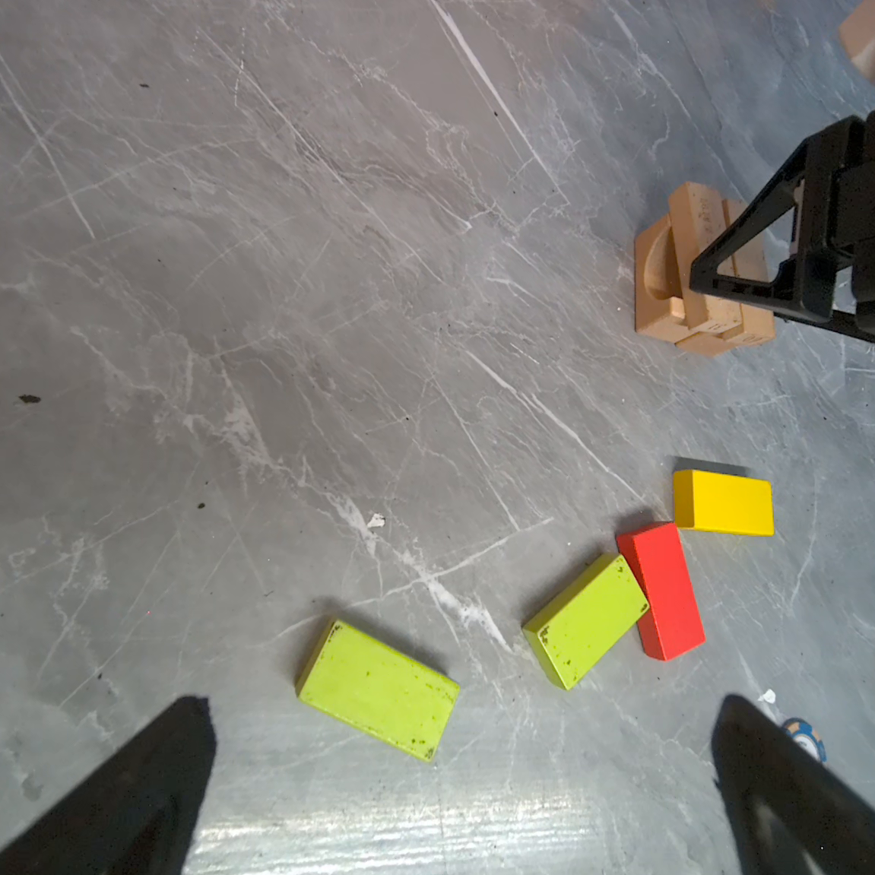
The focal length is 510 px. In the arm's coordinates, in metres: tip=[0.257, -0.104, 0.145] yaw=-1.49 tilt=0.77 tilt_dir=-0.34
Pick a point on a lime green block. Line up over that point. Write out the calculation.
Lime green block: at (361, 681)
Going straight down, the gripper lands at: (344, 637)
Offset right in the image ≈ 0.008 m
Offset up in the image ≈ -0.017 m
Image right, in the arm's axes = (cos(yaw), sin(yaw)) = (cos(-1.49), sin(-1.49)) = (0.081, -0.997)
Image up, in the arm's axes = (-sin(yaw), cos(yaw)) = (0.997, 0.081)
Move = offset right × image right + offset up × image up = 0.008 × (0.081, -0.997) + (-0.017) × (0.997, 0.081) = (-0.016, -0.009) m
New position = tip + move = (0.257, -0.104) + (-0.016, -0.009) = (0.241, -0.113) m
Distance to move = √((-0.016)² + (-0.009)²) = 0.018 m
Lined up before moving (within 0.02 m)? 0.018 < 0.02, so yes
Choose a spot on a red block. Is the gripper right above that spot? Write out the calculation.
Red block: at (670, 627)
Going straight down, the gripper lands at: (344, 637)
Offset right in the image ≈ 0.164 m
Offset up in the image ≈ -0.005 m
Image right, in the arm's axes = (cos(yaw), sin(yaw)) = (cos(-1.49), sin(-1.49)) = (0.081, -0.997)
Image up, in the arm's axes = (-sin(yaw), cos(yaw)) = (0.997, 0.081)
Move = offset right × image right + offset up × image up = 0.164 × (0.081, -0.997) + (-0.005) × (0.997, 0.081) = (0.008, -0.164) m
New position = tip + move = (0.257, -0.104) + (0.008, -0.164) = (0.265, -0.268) m
Distance to move = √(0.008² + (-0.164)²) = 0.164 m
Lined up (within 0.02 m)? 0.164 ≥ 0.02, so no
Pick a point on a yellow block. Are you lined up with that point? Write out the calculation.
Yellow block: at (726, 504)
Going straight down, the gripper lands at: (344, 637)
Offset right in the image ≈ 0.209 m
Offset up in the image ≈ 0.054 m
Image right, in the arm's axes = (cos(yaw), sin(yaw)) = (cos(-1.49), sin(-1.49)) = (0.081, -0.997)
Image up, in the arm's axes = (-sin(yaw), cos(yaw)) = (0.997, 0.081)
Move = offset right × image right + offset up × image up = 0.209 × (0.081, -0.997) + 0.054 × (0.997, 0.081) = (0.071, -0.204) m
New position = tip + move = (0.257, -0.104) + (0.071, -0.204) = (0.328, -0.308) m
Distance to move = √(0.071² + (-0.204)²) = 0.216 m
Lined up (within 0.02 m)? 0.216 ≥ 0.02, so no
